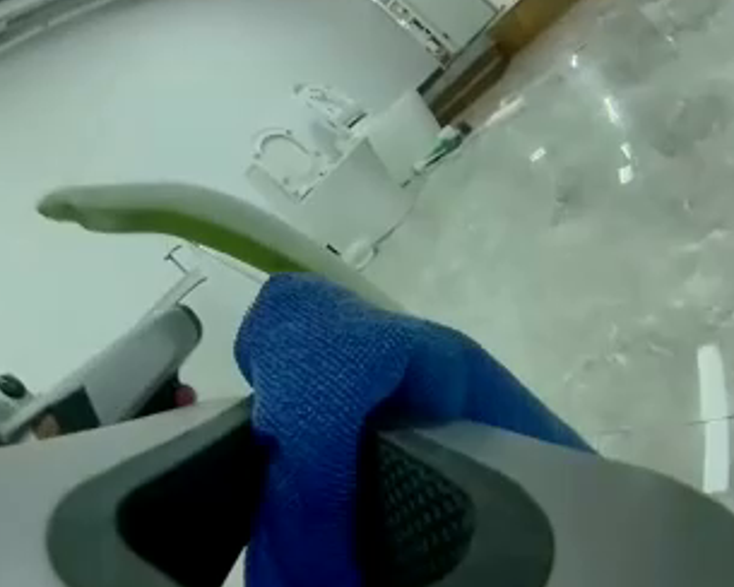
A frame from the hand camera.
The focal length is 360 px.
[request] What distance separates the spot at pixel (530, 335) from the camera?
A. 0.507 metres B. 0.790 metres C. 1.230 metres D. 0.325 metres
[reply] A
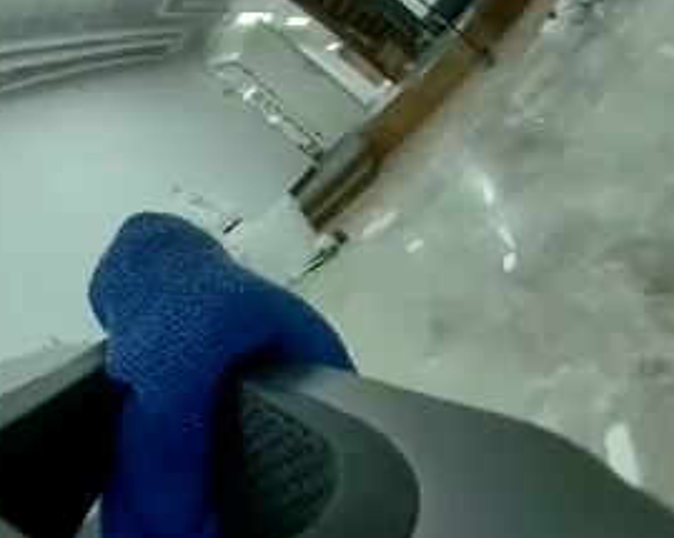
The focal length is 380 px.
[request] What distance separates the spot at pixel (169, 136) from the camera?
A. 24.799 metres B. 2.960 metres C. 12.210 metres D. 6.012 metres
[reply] B
